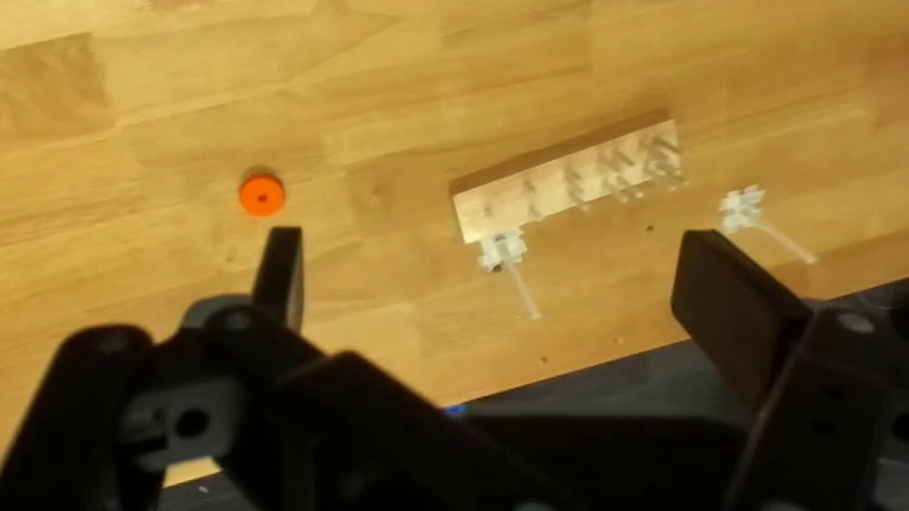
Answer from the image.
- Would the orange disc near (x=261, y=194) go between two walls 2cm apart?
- no
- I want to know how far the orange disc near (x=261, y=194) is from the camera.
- 58.3cm
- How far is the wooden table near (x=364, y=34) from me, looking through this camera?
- 55.9cm
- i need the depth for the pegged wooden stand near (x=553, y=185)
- 63.5cm
